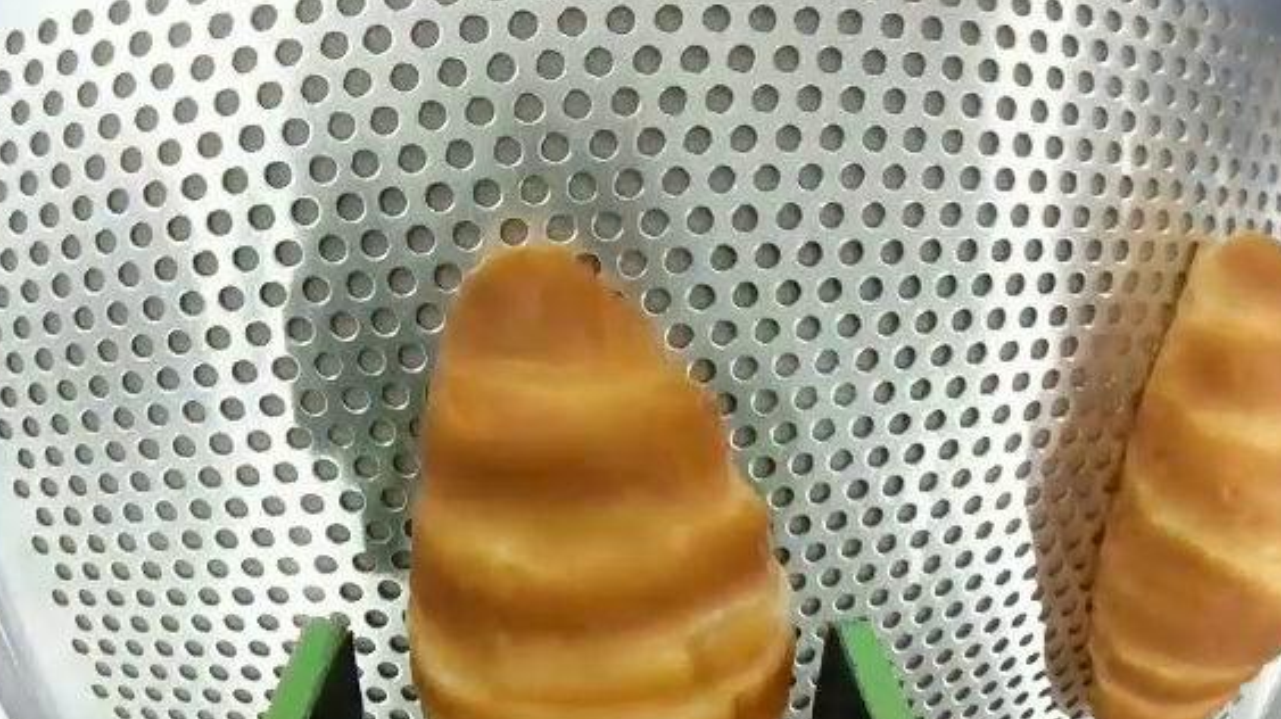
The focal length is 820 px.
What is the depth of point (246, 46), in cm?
12.3
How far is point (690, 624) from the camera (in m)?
0.120
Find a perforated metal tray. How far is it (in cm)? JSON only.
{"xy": [899, 124], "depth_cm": 13.5}
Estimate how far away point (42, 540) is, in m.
0.155
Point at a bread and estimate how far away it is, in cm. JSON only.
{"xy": [601, 624], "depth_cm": 11.7}
